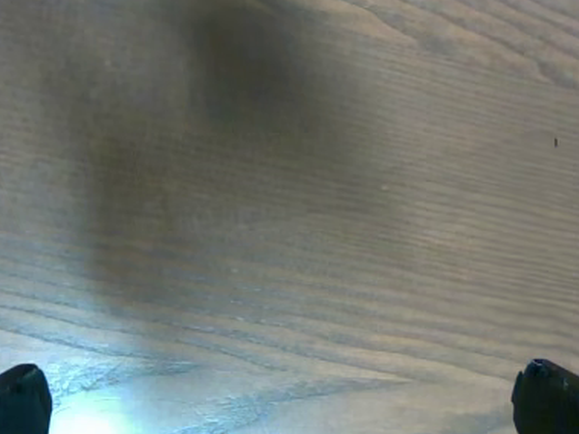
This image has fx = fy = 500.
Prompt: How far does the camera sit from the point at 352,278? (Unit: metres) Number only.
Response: 0.253

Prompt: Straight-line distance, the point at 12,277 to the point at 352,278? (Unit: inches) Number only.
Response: 6.2

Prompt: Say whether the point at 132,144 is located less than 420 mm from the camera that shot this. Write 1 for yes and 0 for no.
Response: 1

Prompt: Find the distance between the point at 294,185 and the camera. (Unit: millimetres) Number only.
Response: 250

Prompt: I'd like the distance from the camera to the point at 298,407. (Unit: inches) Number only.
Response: 9.4

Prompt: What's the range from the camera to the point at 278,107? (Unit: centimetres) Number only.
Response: 25.2

